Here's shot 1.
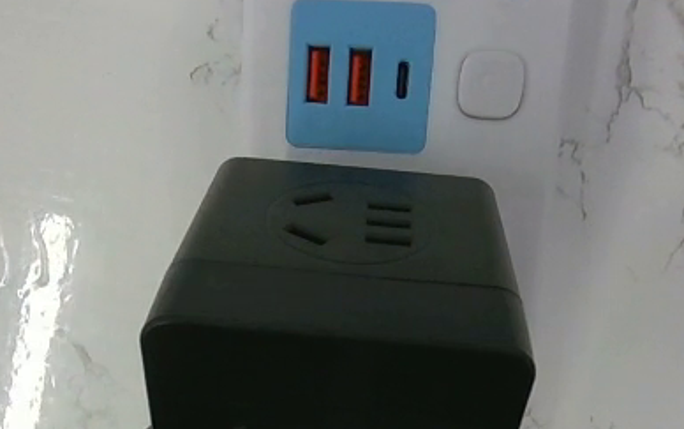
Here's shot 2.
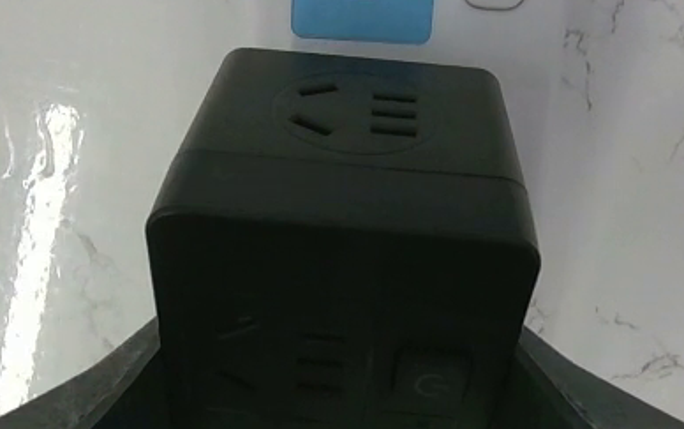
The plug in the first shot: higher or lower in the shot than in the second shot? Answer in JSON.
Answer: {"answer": "lower"}
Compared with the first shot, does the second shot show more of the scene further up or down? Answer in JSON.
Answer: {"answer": "down"}
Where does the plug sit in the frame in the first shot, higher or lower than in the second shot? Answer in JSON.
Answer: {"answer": "lower"}
